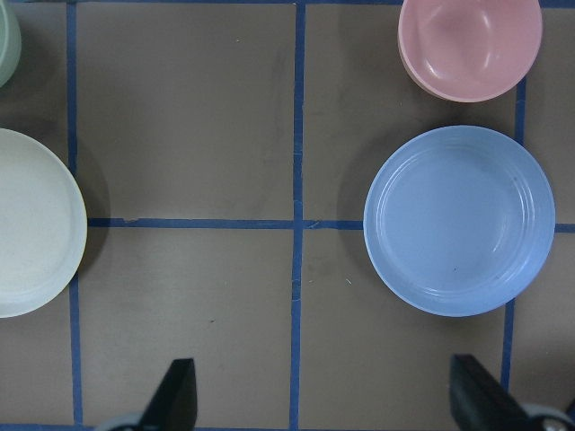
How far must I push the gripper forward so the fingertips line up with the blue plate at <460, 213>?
It's 0.302 m.
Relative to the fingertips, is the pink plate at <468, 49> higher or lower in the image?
In the image, the pink plate at <468, 49> appears higher than the fingertips.
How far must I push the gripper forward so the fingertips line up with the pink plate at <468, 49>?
It's 0.304 m.
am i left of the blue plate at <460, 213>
yes
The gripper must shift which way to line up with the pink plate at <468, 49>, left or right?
That's right.
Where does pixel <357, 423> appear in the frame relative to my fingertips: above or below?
In the frame, pixel <357, 423> is below the fingertips.
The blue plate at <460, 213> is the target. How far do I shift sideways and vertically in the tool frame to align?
Shift 0.174 m right and 0.027 m up.
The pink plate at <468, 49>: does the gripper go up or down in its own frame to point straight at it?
Move the gripper up.
